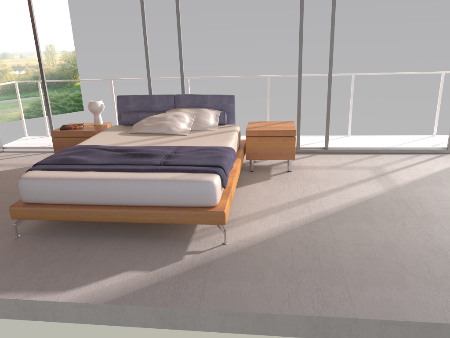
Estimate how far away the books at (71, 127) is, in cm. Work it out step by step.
Endpoints: (60, 127), (83, 125)
Actual size ≈ 33.1 cm
Size in pixels = √((83 - 60)² + (127 - 125)²) = 23 px
Focal length ≈ 390 px
Depth = focal length · actual size / size in pixels = 390 · 33.1 / 23 = 561.3 cm
